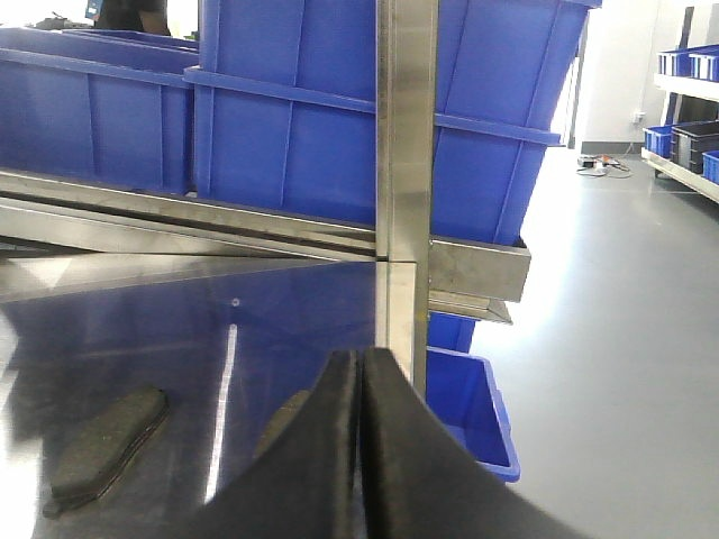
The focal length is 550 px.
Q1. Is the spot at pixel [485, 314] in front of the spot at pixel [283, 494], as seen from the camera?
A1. no

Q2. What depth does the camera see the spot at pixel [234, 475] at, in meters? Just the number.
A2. 0.344

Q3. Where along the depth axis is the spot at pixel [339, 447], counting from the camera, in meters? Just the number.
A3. 0.081

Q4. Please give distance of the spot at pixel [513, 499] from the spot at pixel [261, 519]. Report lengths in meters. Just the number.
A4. 0.031

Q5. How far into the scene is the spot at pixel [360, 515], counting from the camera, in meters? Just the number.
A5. 0.078

